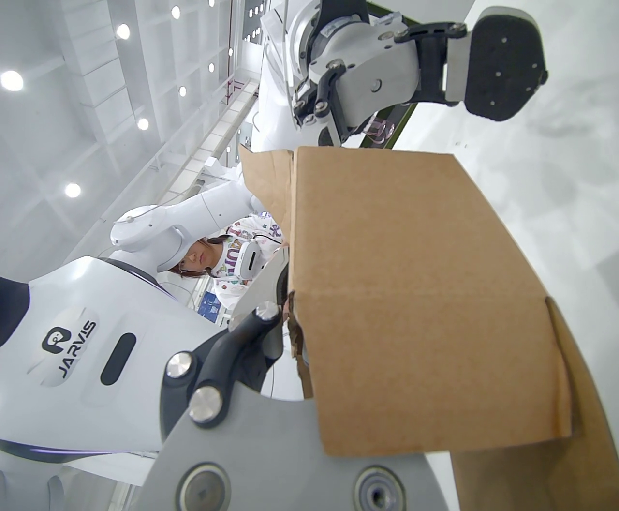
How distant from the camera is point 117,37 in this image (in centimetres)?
348.6

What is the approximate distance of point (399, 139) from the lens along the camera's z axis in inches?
19.43

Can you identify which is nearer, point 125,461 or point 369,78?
point 369,78

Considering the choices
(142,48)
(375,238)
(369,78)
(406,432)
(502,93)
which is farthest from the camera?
(142,48)

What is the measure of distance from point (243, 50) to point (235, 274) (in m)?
7.263

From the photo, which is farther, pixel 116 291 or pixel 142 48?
pixel 142 48

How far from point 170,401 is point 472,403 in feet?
0.255

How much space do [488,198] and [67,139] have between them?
17.310 feet

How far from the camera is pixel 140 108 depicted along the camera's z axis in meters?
4.272

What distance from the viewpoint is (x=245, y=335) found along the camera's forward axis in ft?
0.242

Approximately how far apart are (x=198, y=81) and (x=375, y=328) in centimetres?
703.3

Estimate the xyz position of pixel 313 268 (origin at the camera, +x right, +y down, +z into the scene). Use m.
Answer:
(0.003, 0.007, 0.065)

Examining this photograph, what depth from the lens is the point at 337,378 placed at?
0.173 ft

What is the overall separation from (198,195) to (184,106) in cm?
618.8

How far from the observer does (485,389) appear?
5.2 centimetres

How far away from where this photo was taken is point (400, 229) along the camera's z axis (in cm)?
7.7

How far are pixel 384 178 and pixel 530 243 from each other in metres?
0.196

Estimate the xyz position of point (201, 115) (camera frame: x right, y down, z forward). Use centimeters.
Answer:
(-255.4, -317.7, 568.3)

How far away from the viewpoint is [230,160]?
614.7cm

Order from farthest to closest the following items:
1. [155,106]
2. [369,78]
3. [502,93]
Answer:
[155,106] > [369,78] > [502,93]

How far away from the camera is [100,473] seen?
245.3 centimetres

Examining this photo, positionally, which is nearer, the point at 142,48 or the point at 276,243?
the point at 276,243

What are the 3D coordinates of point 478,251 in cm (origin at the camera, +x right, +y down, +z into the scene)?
(5.6, 0.3, 7.1)
